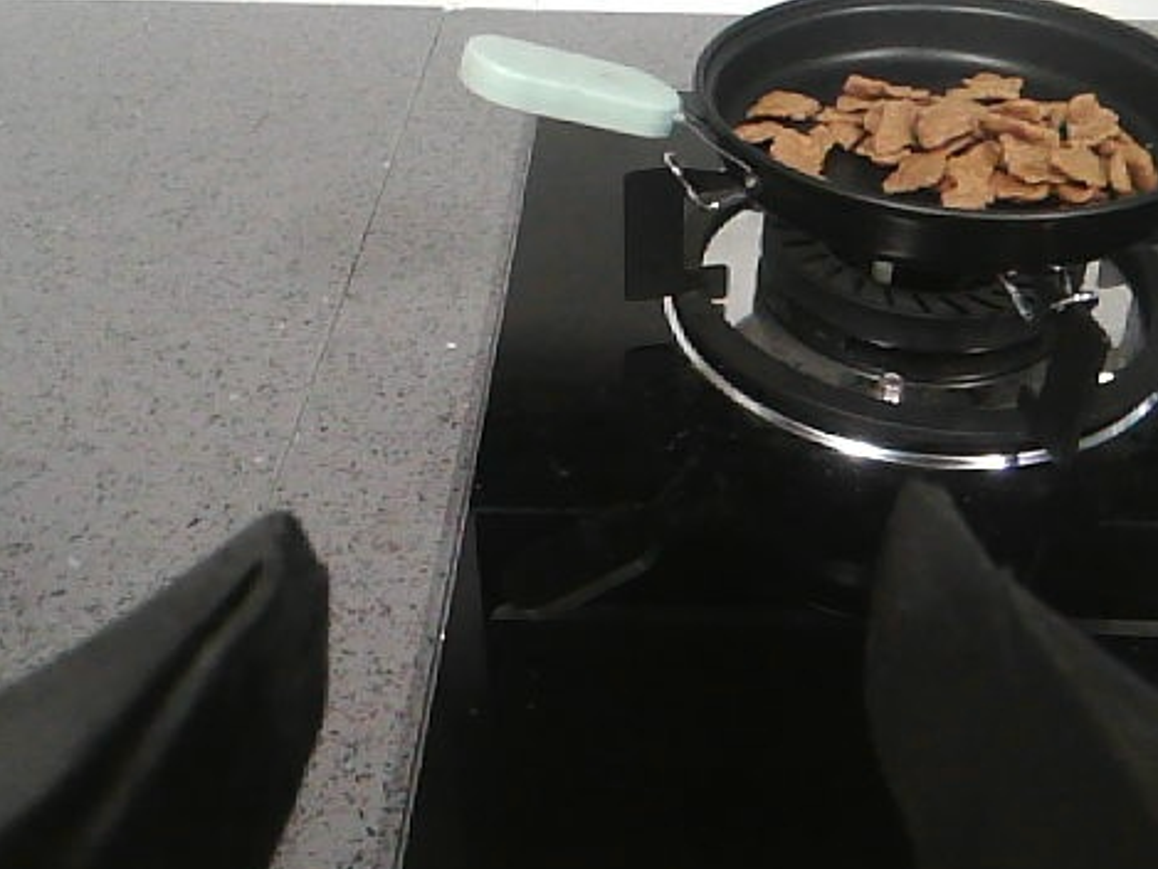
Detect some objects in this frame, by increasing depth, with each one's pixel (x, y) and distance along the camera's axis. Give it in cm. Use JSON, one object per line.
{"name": "brown food piece", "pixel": [1119, 178], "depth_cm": 36.5}
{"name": "brown food piece", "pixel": [966, 183], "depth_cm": 36.6}
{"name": "brown food piece", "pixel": [1080, 164], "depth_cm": 36.7}
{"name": "brown food piece", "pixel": [1006, 186], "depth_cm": 36.9}
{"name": "brown food piece", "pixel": [1025, 161], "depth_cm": 37.2}
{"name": "brown food piece", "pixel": [917, 171], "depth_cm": 37.9}
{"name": "brown food piece", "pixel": [941, 122], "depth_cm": 38.7}
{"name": "brown food piece", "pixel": [1087, 122], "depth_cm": 39.0}
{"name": "brown food piece", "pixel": [892, 129], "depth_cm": 39.0}
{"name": "brown food piece", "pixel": [806, 154], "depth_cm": 39.3}
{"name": "brown food piece", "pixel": [983, 85], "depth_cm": 42.4}
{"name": "brown food piece", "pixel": [781, 104], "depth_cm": 42.4}

